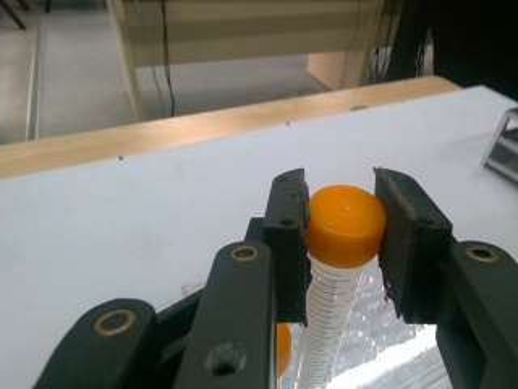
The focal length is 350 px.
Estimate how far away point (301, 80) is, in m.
2.323
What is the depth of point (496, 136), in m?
0.396
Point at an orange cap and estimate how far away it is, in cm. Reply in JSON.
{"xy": [345, 227], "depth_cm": 9.1}
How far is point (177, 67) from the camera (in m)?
2.294
